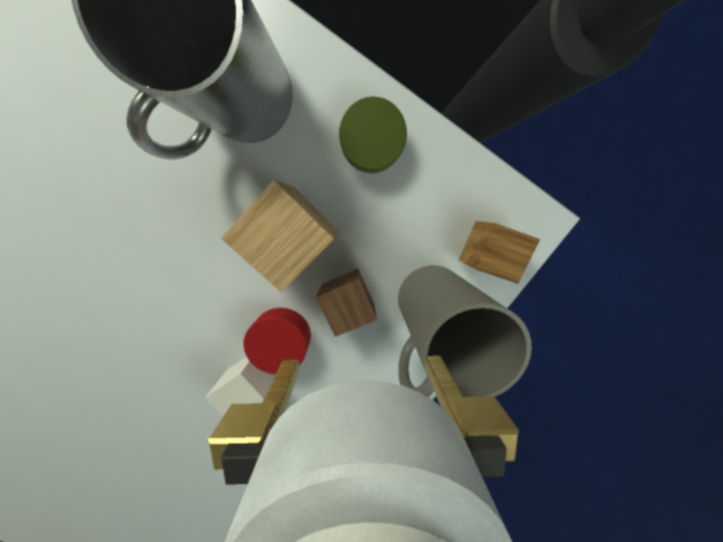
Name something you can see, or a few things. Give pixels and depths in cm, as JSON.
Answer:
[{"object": "cylinder", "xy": [277, 339], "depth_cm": 25.9}, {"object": "block", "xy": [346, 302], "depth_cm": 23.5}, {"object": "mug", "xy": [466, 338], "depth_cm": 24.2}, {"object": "cube", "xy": [240, 386], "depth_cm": 25.1}]

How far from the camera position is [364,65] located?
228mm

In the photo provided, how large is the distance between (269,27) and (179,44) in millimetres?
73

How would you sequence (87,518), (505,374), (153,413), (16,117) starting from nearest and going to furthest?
(505,374), (16,117), (153,413), (87,518)

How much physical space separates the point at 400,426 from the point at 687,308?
2.034 meters

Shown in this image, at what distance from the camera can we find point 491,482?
61.07 inches

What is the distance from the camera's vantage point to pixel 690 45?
40.68 inches

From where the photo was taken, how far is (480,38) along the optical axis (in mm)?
547

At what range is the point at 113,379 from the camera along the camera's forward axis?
0.982 ft

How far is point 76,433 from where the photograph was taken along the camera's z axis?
316mm

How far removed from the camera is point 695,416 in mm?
1454

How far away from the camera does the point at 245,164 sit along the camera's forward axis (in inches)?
9.69

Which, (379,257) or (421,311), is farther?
(379,257)

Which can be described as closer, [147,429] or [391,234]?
[391,234]

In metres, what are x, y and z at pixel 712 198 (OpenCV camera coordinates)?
(1.578, -0.326, 1.176)

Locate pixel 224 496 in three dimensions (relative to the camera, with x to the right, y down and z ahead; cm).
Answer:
(-17.5, 28.9, 34.1)

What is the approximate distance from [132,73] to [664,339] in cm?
211.0

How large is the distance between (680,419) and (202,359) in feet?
7.794
